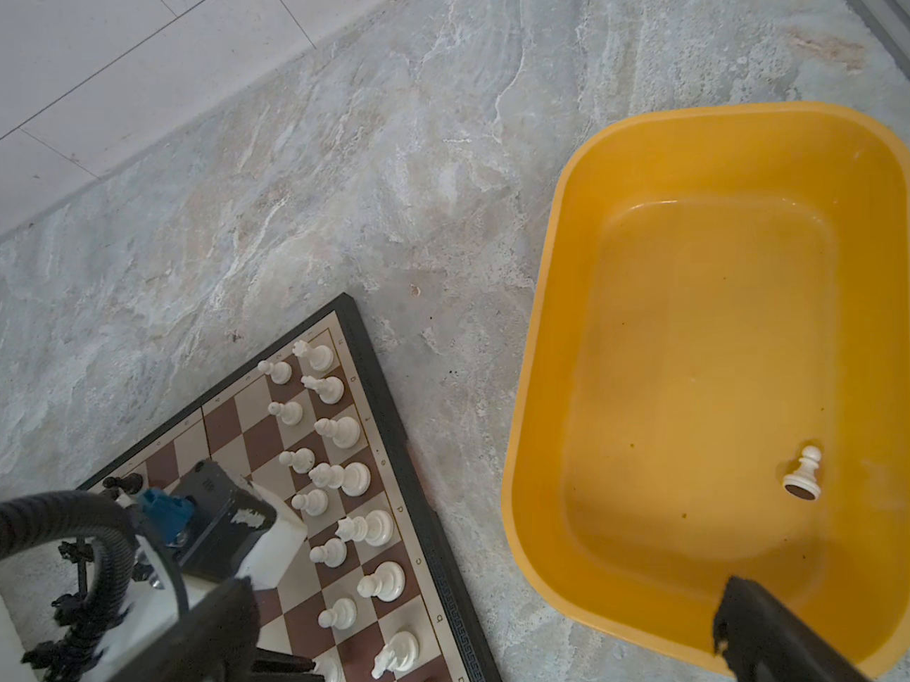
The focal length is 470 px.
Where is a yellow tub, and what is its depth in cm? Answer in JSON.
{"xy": [733, 123], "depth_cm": 25.3}
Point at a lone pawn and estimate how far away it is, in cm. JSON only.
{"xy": [804, 474], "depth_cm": 24.1}
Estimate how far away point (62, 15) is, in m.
0.457
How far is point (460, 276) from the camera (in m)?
0.356
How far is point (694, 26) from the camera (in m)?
0.351
